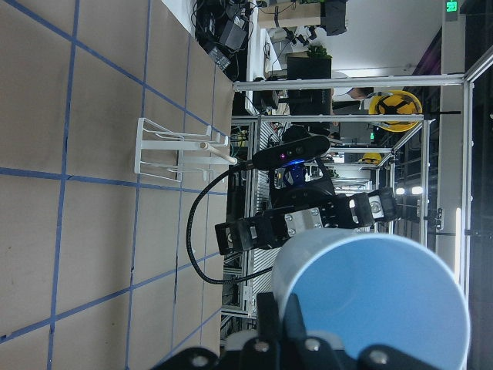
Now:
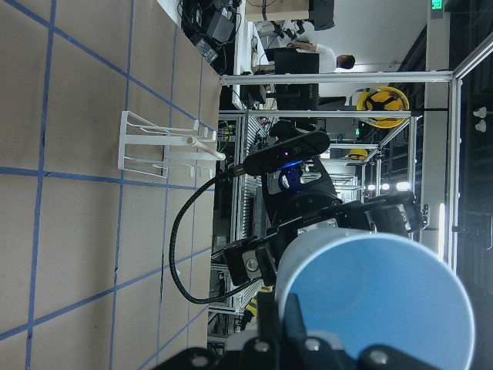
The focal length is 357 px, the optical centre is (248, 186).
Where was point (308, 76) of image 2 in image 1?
[320, 81]
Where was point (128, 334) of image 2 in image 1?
[143, 332]
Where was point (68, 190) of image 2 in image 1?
[88, 193]
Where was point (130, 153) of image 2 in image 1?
[146, 157]
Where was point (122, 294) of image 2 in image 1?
[138, 293]
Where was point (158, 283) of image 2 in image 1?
[172, 284]
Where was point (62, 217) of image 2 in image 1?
[83, 219]
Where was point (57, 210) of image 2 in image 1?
[78, 212]
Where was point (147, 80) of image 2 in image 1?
[162, 88]
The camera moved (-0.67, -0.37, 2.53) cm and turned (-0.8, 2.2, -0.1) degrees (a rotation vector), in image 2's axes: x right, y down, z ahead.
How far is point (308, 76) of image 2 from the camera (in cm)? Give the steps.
Match in image 1: (320, 81)
Lens distortion: small
With the camera's turn undone = (320, 81) rotated by (0.8, -2.2, 0.1) degrees = (306, 76)
Shift in x = 306 - 308 = -2 px, too small to triangulate
Estimated depth ≈ 150.2 cm
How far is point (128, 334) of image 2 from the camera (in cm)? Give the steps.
Match in image 1: (143, 332)
Lens distortion: small
With the camera's turn undone = (143, 332) rotated by (0.8, -2.2, 0.1) degrees = (128, 328)
Shift in y = 328 - 334 = -6 px, too small to triangulate
Estimated depth ≈ 86.0 cm
